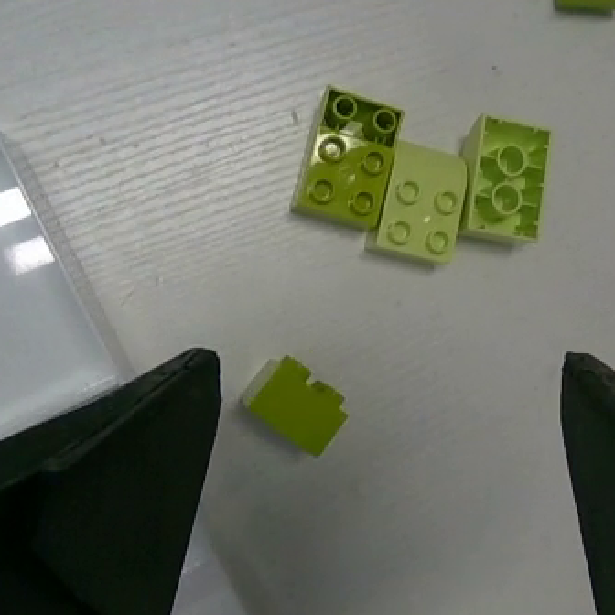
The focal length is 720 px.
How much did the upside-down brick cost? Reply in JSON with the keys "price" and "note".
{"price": null, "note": "The photo can't show what the brick cost."}
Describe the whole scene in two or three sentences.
Several green toy building bricks lie on a pale surface with a fine wood-grain pattern, some of them grouped together and one on its own. A clear plastic container is partly visible on the left. Two dark gripper fingers reach in from the left and right edges.
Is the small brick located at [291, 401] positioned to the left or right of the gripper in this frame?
left
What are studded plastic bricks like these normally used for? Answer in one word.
Building
